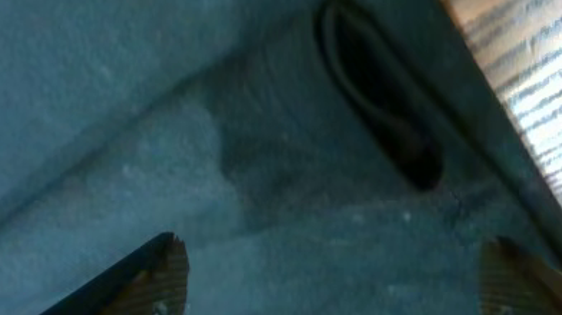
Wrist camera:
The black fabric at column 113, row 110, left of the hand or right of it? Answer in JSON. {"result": "left"}
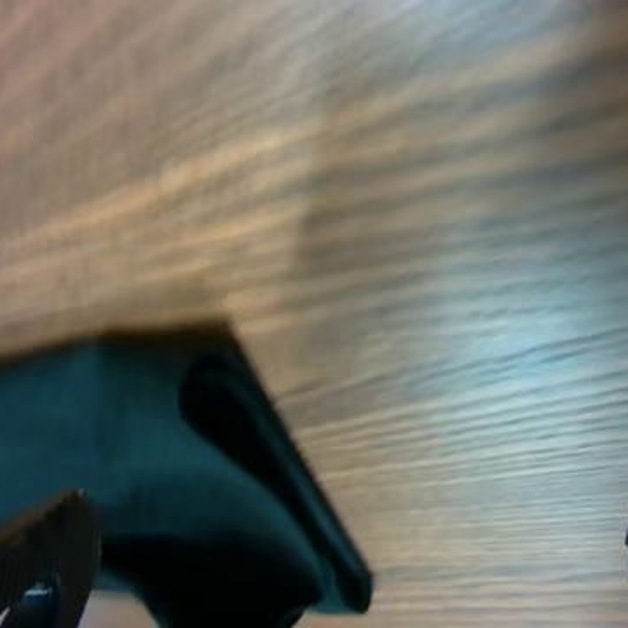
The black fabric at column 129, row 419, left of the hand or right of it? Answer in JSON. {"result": "left"}
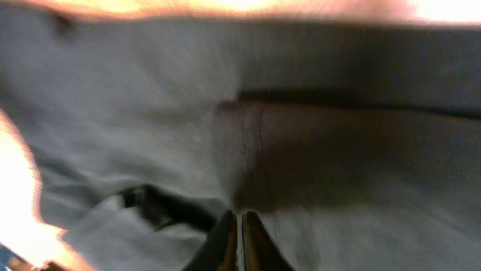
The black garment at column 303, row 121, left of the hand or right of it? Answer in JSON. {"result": "right"}
